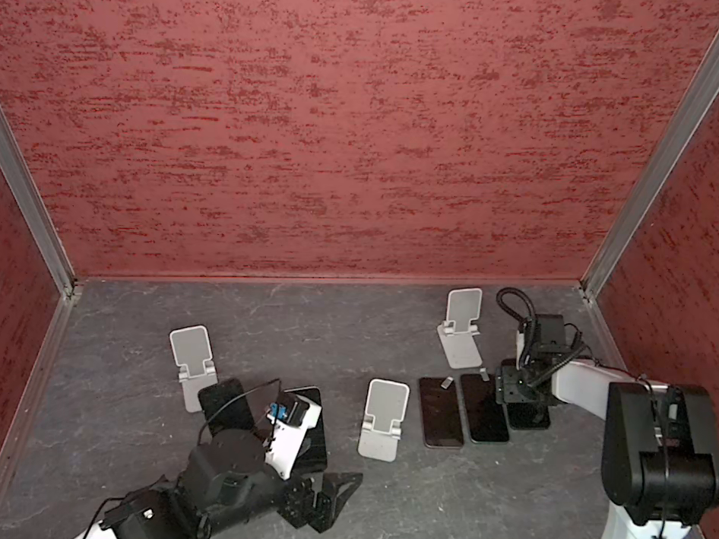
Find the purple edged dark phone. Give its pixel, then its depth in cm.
(441, 419), 100.8 cm
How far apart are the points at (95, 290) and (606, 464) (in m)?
1.037
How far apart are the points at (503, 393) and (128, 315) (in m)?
0.770
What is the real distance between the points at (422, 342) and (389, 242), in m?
0.228
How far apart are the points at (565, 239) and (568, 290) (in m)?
0.123
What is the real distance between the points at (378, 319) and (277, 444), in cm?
59.6
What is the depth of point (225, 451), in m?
0.541
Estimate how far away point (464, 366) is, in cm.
108.5
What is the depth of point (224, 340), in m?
1.130
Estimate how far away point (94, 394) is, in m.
1.050
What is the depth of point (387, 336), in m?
1.142
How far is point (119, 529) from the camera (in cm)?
52.5
